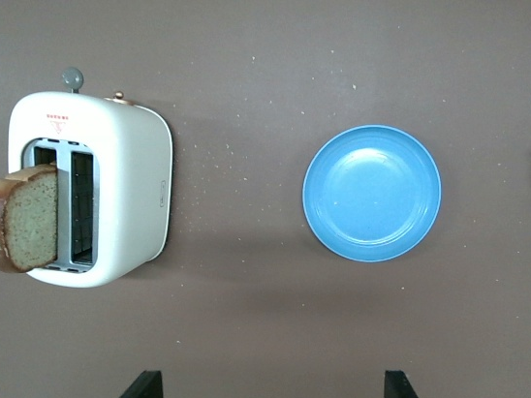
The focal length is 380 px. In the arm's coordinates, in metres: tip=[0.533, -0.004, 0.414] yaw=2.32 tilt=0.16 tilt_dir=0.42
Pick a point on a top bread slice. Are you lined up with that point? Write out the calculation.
Top bread slice: at (20, 200)
Going straight down, the gripper lands at: (305, 214)
Gap right in the image ≈ -0.274 m
Gap up in the image ≈ 0.053 m
Image right, in the arm's axes = (cos(yaw), sin(yaw)) = (cos(2.32), sin(2.32)) = (-0.681, 0.732)
Image up, in the arm's axes = (-sin(yaw), cos(yaw)) = (-0.732, -0.681)
Move = gap right · image right + gap up · image up = -0.274 · (-0.681, 0.732) + 0.053 · (-0.732, -0.681) = (0.148, -0.237) m
Goal = tip + move = (0.533, -0.004) + (0.148, -0.237) = (0.681, -0.241) m
Distance to move = √(0.148² + (-0.237)²) = 0.279 m
Lined up (within 0.02 m)? 0.279 ≥ 0.02, so no
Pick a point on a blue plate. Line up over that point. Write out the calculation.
Blue plate: at (371, 193)
Going straight down, the gripper lands at: (305, 214)
Gap right in the image ≈ 0.098 m
Gap up in the image ≈ 0.029 m
Image right, in the arm's axes = (cos(yaw), sin(yaw)) = (cos(2.32), sin(2.32)) = (-0.681, 0.732)
Image up, in the arm's axes = (-sin(yaw), cos(yaw)) = (-0.732, -0.681)
Move = gap right · image right + gap up · image up = 0.098 · (-0.681, 0.732) + 0.029 · (-0.732, -0.681) = (-0.088, 0.052) m
Goal = tip + move = (0.533, -0.004) + (-0.088, 0.052) = (0.445, 0.048) m
Distance to move = √((-0.088)² + 0.052²) = 0.102 m
Already lined up (within 0.02 m)? 0.102 ≥ 0.02, so no
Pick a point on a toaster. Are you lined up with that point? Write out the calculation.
Toaster: at (109, 145)
Going straight down, the gripper lands at: (305, 214)
Gap right in the image ≈ -0.208 m
Gap up in the image ≈ 0.104 m
Image right, in the arm's axes = (cos(yaw), sin(yaw)) = (cos(2.32), sin(2.32)) = (-0.681, 0.732)
Image up, in the arm's axes = (-sin(yaw), cos(yaw)) = (-0.732, -0.681)
Move = gap right · image right + gap up · image up = -0.208 · (-0.681, 0.732) + 0.104 · (-0.732, -0.681) = (0.066, -0.223) m
Goal = tip + move = (0.533, -0.004) + (0.066, -0.223) = (0.599, -0.227) m
Distance to move = √(0.066² + (-0.223)²) = 0.233 m
Lined up (within 0.02 m)? 0.233 ≥ 0.02, so no
